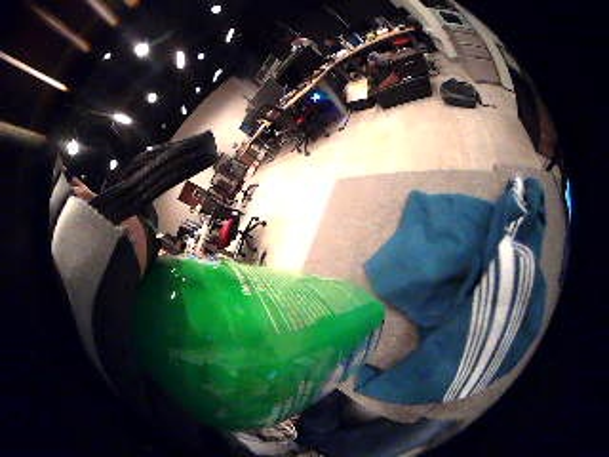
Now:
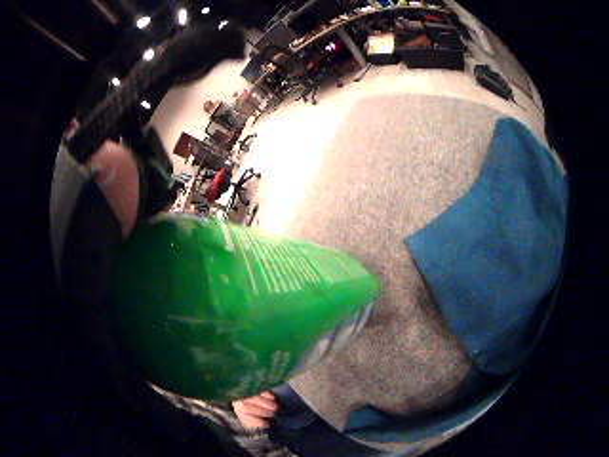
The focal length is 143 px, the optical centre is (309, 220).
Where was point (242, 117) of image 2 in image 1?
[243, 167]
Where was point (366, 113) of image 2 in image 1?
[340, 196]
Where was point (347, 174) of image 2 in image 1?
[332, 236]
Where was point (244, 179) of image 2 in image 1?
[250, 227]
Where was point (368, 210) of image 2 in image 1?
[342, 254]
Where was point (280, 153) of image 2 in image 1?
[282, 202]
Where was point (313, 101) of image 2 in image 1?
[305, 153]
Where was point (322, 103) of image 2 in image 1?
[314, 154]
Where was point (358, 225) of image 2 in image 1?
[339, 261]
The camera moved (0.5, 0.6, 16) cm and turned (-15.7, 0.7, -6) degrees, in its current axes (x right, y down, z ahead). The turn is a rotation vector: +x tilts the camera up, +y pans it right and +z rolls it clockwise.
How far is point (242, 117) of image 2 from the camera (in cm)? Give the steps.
In image 1: (243, 167)
Lens distortion: too large to triangulate
Depth by eye ≈ 252.7 cm
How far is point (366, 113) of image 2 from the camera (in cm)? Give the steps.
In image 1: (340, 196)
Lens distortion: too large to triangulate
Depth by eye ≈ 16.3 cm
